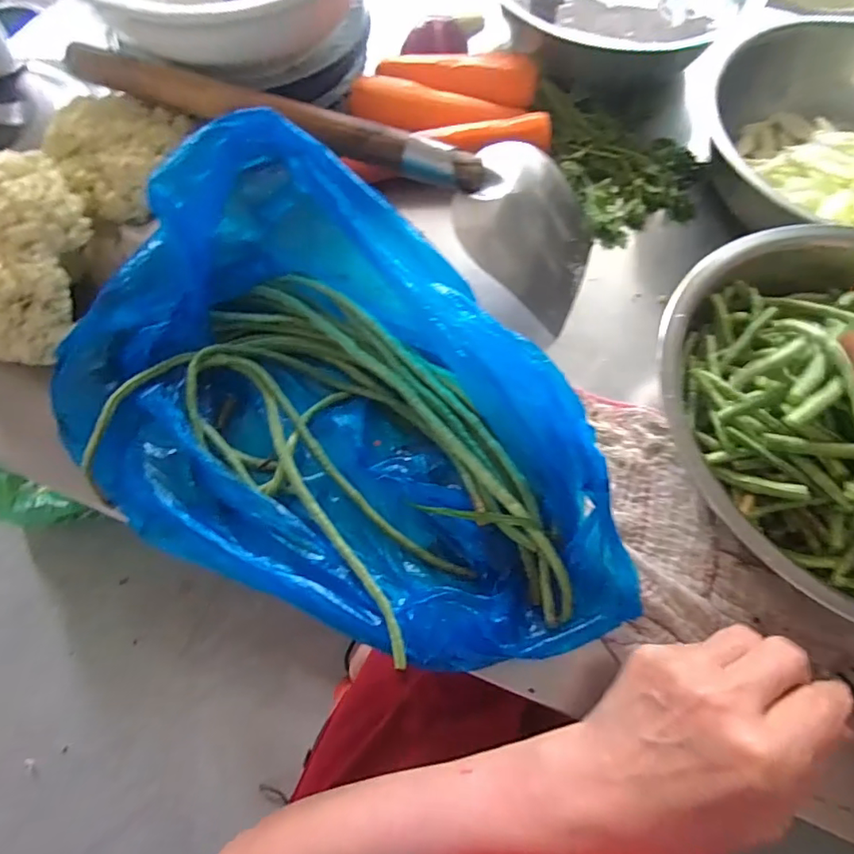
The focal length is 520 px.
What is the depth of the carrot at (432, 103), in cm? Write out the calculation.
Edge pixels: (361, 77), (515, 116)
Physical size: about 15.5 cm
Size in the image = sqrt((515 - 361)^2 + (116 - 77)^2) = 159 px
Distance from the camera = focal length * physical size / size in the image = 520 * 15.5 / 159 = 50.7 cm
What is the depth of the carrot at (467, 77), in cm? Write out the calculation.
Edge pixels: (380, 62), (535, 98)
Physical size: about 15.8 cm
Size in the image = sqrt((535 - 380)^2 + (98 - 62)^2) = 159 px
Distance from the camera = focal length * physical size / size in the image = 520 * 15.8 / 159 = 51.7 cm
